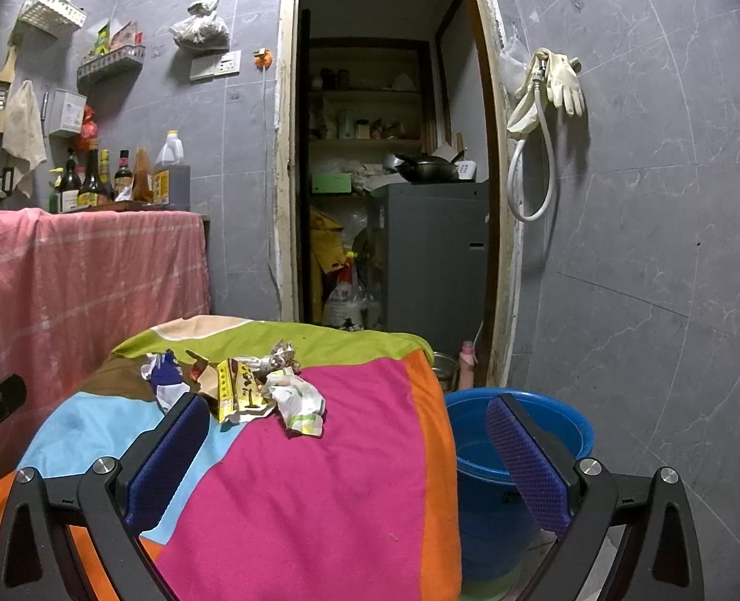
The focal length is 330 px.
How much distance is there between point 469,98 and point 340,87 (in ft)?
3.10

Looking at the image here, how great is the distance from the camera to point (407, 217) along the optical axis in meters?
1.28

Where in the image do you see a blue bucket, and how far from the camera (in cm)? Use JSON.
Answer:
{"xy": [491, 514], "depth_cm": 33.5}

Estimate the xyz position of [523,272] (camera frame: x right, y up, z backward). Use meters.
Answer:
(0.501, 0.089, -0.992)

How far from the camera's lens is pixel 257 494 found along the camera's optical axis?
0.673ft

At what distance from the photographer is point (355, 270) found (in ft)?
6.29

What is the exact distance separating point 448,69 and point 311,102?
93.8 centimetres

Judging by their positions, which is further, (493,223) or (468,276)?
(468,276)

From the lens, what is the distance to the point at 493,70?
34.07 inches

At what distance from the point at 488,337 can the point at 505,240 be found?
35.2 cm

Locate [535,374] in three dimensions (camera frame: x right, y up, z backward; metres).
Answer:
(0.579, -0.256, -1.029)

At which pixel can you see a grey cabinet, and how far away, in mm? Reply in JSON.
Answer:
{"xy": [433, 251], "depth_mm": 1331}

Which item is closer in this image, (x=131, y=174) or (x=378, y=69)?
(x=131, y=174)

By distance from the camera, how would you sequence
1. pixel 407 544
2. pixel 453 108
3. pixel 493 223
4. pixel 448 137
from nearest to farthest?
pixel 407 544, pixel 493 223, pixel 453 108, pixel 448 137

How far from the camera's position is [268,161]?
0.86m

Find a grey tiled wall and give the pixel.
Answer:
(643, 263)

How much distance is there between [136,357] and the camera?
1.335 ft

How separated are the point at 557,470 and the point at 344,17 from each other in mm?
2357

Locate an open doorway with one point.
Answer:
(392,182)

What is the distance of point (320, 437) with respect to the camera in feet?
0.93

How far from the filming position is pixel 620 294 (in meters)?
0.63
